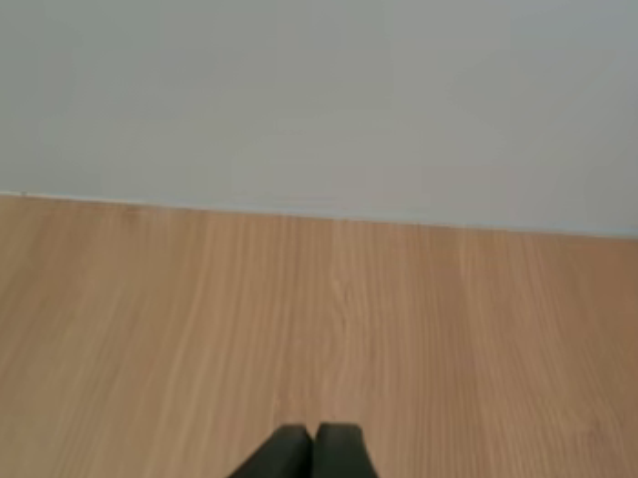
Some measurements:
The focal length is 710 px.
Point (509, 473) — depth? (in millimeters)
332mm
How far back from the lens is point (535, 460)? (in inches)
13.3in
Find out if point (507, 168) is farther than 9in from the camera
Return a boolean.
true
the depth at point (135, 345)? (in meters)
0.389m
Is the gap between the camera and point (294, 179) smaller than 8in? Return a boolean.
false
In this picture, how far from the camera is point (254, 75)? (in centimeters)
41.9cm
